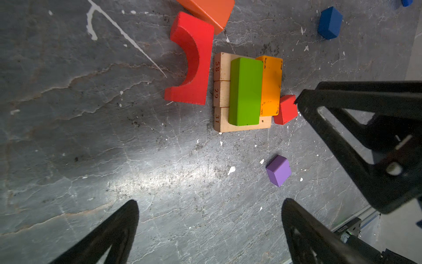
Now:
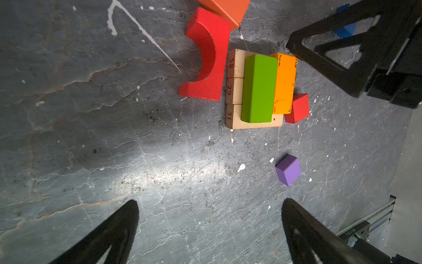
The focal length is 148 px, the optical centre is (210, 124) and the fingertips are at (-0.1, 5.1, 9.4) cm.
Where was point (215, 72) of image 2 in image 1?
[200, 76]
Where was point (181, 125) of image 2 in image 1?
[168, 130]
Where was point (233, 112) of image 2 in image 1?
[221, 115]
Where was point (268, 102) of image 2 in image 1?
[254, 104]
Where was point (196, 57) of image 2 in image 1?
[181, 61]
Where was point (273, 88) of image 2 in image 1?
[260, 90]
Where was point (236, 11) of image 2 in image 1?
[220, 14]
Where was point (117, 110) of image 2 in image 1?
[100, 116]
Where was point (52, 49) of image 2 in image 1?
[27, 55]
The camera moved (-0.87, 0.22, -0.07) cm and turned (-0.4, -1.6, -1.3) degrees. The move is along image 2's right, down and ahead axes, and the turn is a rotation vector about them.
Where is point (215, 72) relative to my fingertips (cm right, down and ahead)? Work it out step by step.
Same point in image 1: (200, 76)
Lens distortion: small
Without the rotation = (200, 76) rotated by (0.4, 1.6, 1.3) degrees = (205, 75)
Parallax in x = 205 − 215 = -10 px
Pixels from centre = 205 − 210 = -5 px
Depth = (focal length × move right − pixels from centre × move ahead) / parallax = (148 × (-0.87) − (-5) × (-0.07)) / (-10) = (-128.76 − 0.35) / (-10) = -129.11 / (-10) = 12.9 cm
Right of the camera ≈ 0.5 cm
Down from the camera ≈ -4.3 cm
Offset = (right, down, depth) − fingertips = (0.5, -4.3, 12.9) − (-0.1, 5.1, 9.4) = (0.6, -9.4, 3.5) cm
Would closing now pinch that exact spot? no
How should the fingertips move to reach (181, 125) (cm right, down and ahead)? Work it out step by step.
Same point in image 1: (168, 130)
Lens distortion: small
Without the rotation = (168, 130) rotated by (0.4, 1.6, 1.3) degrees = (172, 128)
Parallax in x = 172 − 181 = -9 px, too small to triangulate
Depth ≈ 14.6 cm
Right of the camera = (x − centre x) × depth / focal length = (181 − 210) × 14.6 / 148 = -2.9 cm
Down from the camera = (y − centre y) × depth / focal length = (125 − 124) × 14.6 / 148 = 0.1 cm
Offset = (right, down, depth) − fingertips = (-2.9, 0.1, 14.6) − (-0.1, 5.1, 9.4) = (-2.8, -5.0, 5.2) cm
Would closing now pinch that exact spot? no
